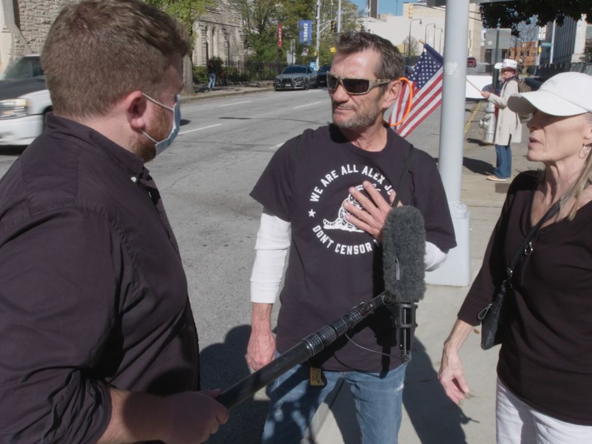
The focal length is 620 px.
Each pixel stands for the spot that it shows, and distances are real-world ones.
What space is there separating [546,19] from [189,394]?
86.1 feet

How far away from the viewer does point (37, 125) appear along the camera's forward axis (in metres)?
11.7

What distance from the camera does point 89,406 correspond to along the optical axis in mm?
1286

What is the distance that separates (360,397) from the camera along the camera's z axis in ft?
8.26

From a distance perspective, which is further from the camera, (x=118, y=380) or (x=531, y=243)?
(x=531, y=243)

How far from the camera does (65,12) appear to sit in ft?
4.88

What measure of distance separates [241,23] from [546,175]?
5291cm

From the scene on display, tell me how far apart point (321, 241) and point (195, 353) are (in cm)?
82

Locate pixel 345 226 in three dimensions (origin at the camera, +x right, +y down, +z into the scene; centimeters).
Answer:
(20, 2, 242)

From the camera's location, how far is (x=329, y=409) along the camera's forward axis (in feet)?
12.0

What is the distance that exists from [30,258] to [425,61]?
6.76 m

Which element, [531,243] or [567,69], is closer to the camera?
[531,243]

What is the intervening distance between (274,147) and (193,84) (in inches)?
1129

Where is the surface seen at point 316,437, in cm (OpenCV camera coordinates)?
(11, 118, 338)

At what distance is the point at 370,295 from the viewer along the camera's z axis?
243 centimetres

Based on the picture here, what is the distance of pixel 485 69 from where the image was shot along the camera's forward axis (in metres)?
38.8

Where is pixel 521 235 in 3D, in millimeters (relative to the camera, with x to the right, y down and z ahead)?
(834, 49, 2268)

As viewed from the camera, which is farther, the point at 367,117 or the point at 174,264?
the point at 367,117

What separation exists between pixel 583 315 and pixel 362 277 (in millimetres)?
801

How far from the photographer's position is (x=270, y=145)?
13.5m

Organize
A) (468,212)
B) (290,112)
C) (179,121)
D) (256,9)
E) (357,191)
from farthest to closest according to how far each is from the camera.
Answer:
(256,9) > (290,112) > (468,212) > (357,191) > (179,121)

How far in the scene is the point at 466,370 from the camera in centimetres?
403

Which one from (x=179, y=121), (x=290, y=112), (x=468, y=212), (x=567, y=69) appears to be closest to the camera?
(x=179, y=121)
